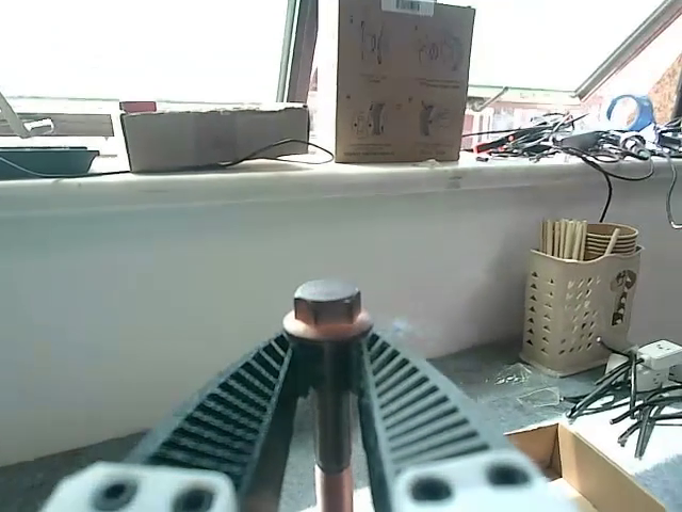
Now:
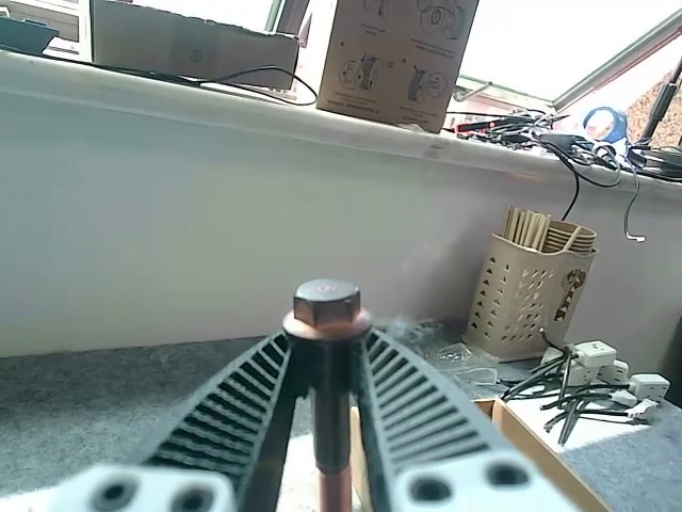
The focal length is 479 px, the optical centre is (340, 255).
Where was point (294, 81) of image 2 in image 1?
[309, 147]
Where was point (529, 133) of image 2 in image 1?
[549, 141]
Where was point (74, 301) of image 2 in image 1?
[143, 384]
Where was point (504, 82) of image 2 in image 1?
[521, 84]
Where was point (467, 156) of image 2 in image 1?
[488, 178]
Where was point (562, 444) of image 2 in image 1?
[639, 457]
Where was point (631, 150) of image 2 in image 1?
[661, 135]
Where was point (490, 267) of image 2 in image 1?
[534, 282]
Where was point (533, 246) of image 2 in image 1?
[573, 257]
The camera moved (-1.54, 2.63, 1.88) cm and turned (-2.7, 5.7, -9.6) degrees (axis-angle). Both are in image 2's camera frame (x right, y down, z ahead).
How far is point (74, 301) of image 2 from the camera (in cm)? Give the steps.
In image 1: (143, 384)
Lens distortion: small
Corrected for the turn = (143, 384) rotated by (2.7, -5.7, 9.6) degrees = (69, 326)
Parallax in y = 326 - 301 = 25 px
Pixels from centre = 326 - 255 = 71 px
Depth = (focal length × move down - pixels from centre × move ahead) / parallax = (479 × 2.63 - 71 × 1.88) / 25 = (1259.77 - 133.48) / 25 = 1126.29 / 25 = 45.1 cm
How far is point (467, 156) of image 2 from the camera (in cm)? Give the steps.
In image 1: (488, 178)
Lens distortion: small
Corrected for the turn = (488, 178) rotated by (2.7, -5.7, 9.6) degrees = (451, 179)
Parallax in y = 179 - 156 = 23 px
Pixels from centre = 179 - 255 = -76 px
Depth = (focal length × move down - pixels from centre × move ahead) / parallax = (479 × 2.63 - (-76) × 1.88) / 23 = (1259.77 - (-142.88)) / 23 = 1402.65 / 23 = 61.0 cm
